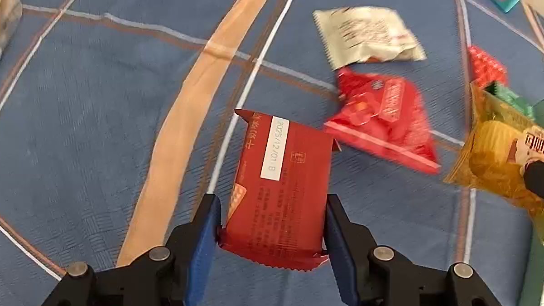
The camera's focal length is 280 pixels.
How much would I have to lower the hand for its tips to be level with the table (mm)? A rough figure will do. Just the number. 39
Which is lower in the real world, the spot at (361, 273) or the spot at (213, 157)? spot at (213, 157)
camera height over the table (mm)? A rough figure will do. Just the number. 173
